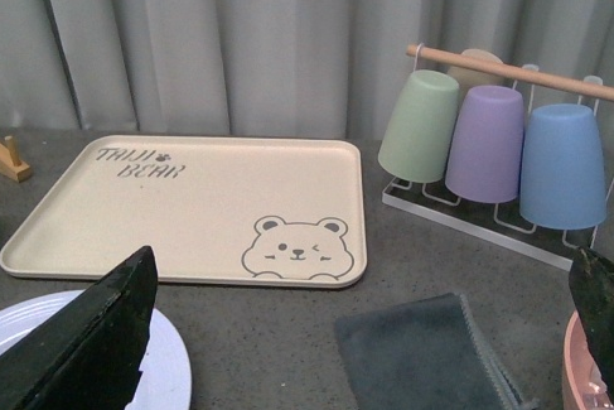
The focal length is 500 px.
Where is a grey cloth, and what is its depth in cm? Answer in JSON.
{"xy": [428, 379], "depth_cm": 39.2}
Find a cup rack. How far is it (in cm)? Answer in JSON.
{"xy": [430, 202], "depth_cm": 59.5}
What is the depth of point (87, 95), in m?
0.73
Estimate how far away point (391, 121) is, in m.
0.56
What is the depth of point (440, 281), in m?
0.49
